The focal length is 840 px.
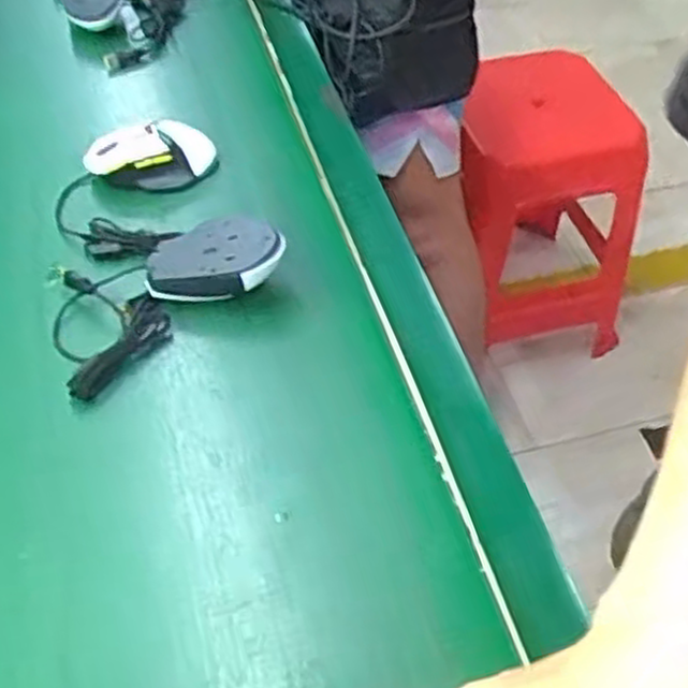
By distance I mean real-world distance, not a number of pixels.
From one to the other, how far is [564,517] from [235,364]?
0.89 m

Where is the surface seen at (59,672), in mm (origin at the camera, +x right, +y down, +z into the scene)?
(-176, 203, 525)

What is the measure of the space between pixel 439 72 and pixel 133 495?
2.113 ft

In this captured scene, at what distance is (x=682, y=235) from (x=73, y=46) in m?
1.37

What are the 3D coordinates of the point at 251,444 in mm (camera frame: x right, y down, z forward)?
(-69, 75, 629)

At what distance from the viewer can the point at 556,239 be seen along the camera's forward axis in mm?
1842

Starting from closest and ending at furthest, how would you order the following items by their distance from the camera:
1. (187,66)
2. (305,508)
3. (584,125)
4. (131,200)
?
(305,508)
(131,200)
(187,66)
(584,125)

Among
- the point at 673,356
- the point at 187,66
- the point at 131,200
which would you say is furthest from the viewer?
the point at 673,356

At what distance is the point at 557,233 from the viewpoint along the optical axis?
183.6 cm

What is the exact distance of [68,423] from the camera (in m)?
0.63

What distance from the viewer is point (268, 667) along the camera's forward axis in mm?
528

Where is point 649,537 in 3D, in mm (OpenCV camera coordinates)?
(128, 81, 351)

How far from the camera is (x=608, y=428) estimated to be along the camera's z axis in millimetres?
1477

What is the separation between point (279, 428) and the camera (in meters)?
0.64

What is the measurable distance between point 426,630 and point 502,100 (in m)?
0.96

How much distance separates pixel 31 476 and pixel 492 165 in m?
0.87

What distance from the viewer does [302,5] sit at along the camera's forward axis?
964mm

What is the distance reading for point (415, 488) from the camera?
0.62 m

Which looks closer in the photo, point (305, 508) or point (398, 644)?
point (398, 644)

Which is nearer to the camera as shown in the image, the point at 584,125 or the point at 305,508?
the point at 305,508

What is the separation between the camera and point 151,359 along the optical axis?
678mm

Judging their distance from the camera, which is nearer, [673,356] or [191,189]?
[191,189]

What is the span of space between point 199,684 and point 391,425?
0.772 feet
